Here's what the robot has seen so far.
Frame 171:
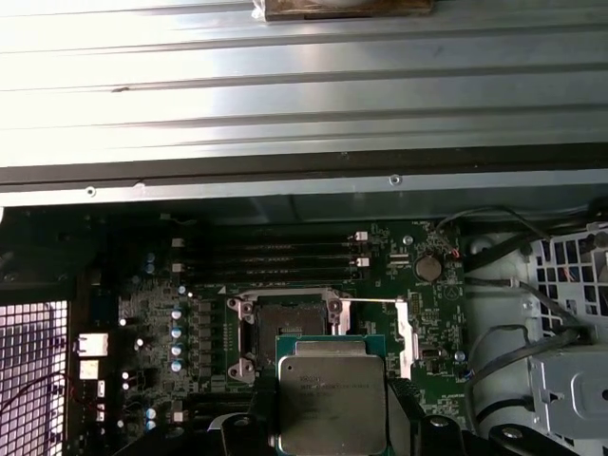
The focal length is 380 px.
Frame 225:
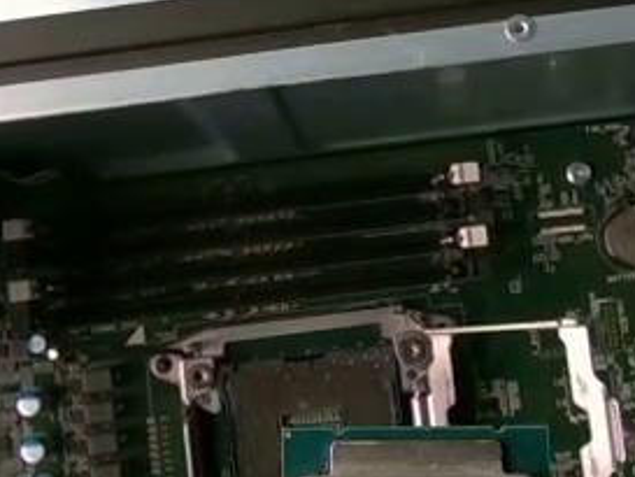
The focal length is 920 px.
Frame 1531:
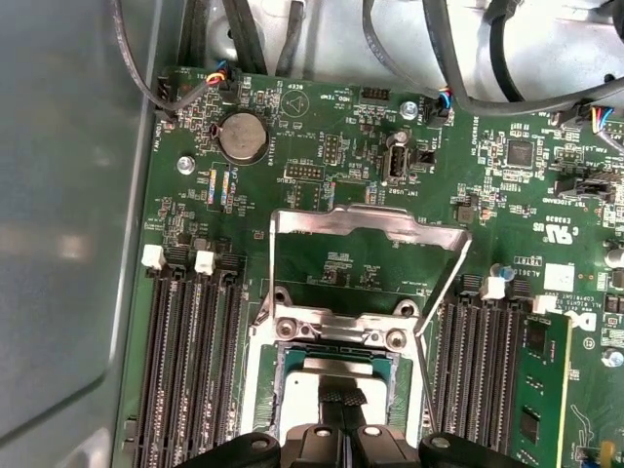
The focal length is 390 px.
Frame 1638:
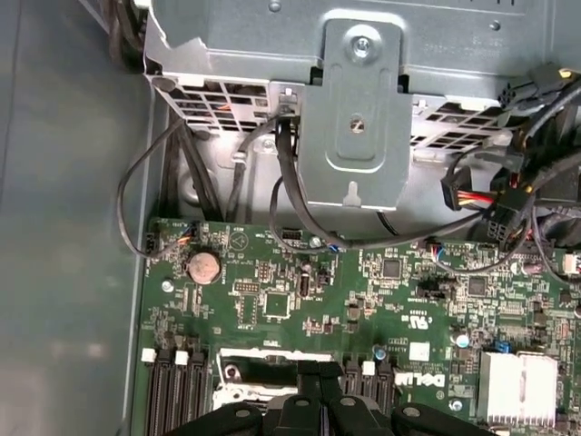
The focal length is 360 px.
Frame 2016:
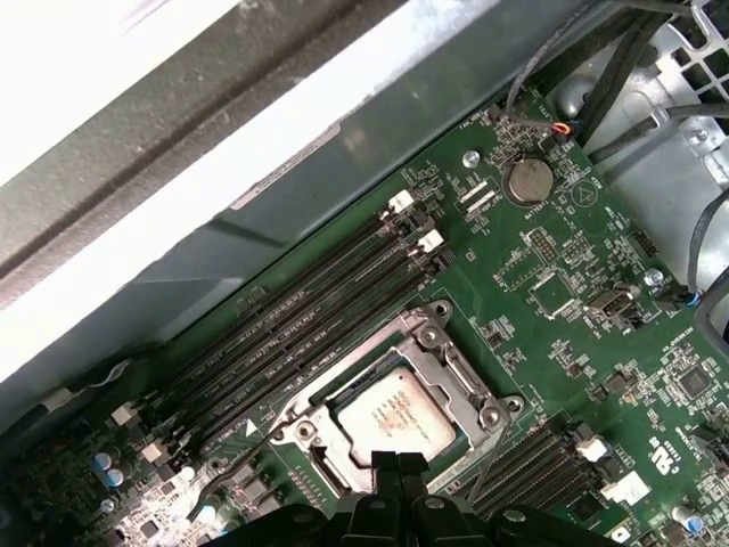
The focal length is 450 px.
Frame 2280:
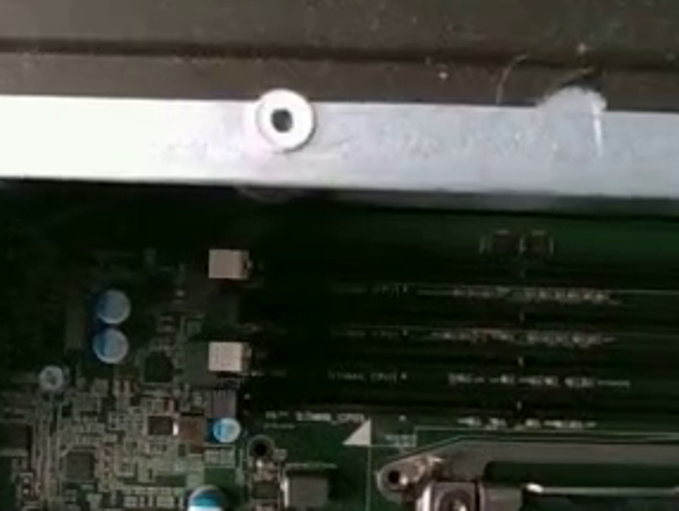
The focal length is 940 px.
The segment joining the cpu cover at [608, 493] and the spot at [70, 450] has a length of 13 centimeters.
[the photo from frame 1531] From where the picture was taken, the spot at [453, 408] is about 16 centimeters away.
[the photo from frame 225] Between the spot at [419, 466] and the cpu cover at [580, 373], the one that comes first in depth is the spot at [419, 466].
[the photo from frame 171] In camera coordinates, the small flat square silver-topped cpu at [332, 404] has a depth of 14 centimeters.
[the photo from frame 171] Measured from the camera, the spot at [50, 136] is 35 centimeters away.
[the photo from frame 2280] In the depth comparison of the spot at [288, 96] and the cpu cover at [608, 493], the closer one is the spot at [288, 96].
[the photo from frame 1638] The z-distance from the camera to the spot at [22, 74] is 12 centimeters.
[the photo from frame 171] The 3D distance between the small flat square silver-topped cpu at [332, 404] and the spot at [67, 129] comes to 35 centimeters.
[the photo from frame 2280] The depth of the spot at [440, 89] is 8 centimeters.
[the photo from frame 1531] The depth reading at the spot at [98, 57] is 13 centimeters.
